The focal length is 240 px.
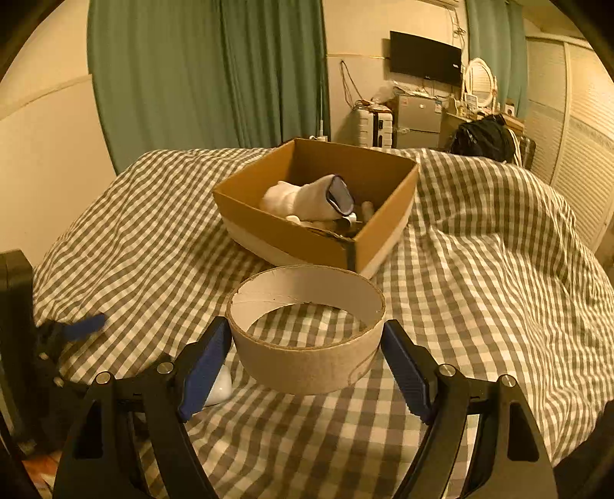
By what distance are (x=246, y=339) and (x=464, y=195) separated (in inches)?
13.92

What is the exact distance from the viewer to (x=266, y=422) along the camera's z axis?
143mm

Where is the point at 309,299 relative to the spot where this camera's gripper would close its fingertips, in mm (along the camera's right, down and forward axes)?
(0, -10, 23)

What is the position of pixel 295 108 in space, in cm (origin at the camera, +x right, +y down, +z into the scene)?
(-10.7, -145.1, 197.4)

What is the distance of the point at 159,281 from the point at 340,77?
219.0 cm

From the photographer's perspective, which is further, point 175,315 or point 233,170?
point 233,170

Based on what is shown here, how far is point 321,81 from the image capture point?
173.4cm

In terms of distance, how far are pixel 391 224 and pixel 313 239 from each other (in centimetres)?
9.7

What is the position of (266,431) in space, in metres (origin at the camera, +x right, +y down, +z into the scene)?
(-0.028, 0.124, 0.134)

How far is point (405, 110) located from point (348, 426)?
1.989m

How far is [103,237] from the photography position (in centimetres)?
28.4

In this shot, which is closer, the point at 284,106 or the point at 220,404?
the point at 220,404

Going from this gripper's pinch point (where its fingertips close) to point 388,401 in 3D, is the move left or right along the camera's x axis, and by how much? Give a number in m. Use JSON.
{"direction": "right", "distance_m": 0.052}

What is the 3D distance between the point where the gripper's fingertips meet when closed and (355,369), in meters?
0.044

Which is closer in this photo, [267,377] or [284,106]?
[267,377]

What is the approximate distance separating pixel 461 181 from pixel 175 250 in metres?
0.465

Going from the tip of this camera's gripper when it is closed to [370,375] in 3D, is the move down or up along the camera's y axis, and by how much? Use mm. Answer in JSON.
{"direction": "down", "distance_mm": 54}

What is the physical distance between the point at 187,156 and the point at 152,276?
30.7 centimetres

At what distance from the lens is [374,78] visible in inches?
63.00

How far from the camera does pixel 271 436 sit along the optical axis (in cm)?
13.0

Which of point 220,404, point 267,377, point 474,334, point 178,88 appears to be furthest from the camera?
point 178,88

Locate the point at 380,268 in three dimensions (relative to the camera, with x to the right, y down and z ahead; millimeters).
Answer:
(93, 13, 288)

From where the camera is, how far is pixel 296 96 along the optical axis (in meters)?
1.883

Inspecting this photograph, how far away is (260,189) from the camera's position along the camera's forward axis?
14.21 inches

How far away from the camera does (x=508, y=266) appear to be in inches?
8.63

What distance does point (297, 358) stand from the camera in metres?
0.082

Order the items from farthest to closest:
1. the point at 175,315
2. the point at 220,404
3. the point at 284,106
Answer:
the point at 284,106, the point at 175,315, the point at 220,404
